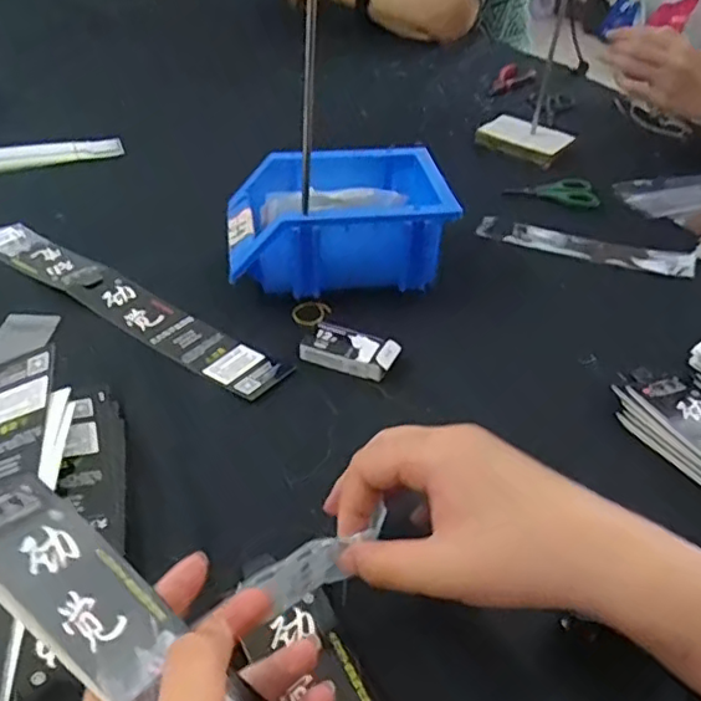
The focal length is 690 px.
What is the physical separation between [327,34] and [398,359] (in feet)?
2.934

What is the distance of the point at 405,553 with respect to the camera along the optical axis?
0.985ft

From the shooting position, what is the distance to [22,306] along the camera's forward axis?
54.8cm

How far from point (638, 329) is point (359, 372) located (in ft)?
0.723

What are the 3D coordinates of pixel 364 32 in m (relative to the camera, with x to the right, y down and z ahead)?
(0.026, -0.568, 1.240)

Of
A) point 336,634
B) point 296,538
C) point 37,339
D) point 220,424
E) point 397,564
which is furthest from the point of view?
point 37,339

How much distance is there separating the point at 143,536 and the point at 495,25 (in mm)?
1219

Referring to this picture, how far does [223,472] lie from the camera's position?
0.428m

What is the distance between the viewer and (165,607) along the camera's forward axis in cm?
27.8

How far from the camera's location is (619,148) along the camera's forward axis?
3.198 ft

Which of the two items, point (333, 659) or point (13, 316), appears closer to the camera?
point (333, 659)

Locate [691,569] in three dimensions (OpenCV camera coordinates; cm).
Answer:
(13.1, 8.4, 26.6)

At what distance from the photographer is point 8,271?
0.586 m

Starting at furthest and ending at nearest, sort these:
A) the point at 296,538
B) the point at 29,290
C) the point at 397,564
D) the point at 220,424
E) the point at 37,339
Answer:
the point at 29,290, the point at 37,339, the point at 220,424, the point at 296,538, the point at 397,564

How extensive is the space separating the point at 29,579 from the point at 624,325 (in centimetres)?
45.6

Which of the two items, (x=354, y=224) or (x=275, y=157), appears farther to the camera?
(x=275, y=157)

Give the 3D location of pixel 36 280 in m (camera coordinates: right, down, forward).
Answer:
(-0.261, -0.058, 0.576)

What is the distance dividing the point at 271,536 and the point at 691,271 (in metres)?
0.456

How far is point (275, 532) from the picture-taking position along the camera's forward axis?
0.392m

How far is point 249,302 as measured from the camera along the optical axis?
0.559 m

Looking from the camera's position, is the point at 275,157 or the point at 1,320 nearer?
the point at 1,320

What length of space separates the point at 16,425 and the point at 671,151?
854 millimetres

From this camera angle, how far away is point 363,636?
0.339 metres
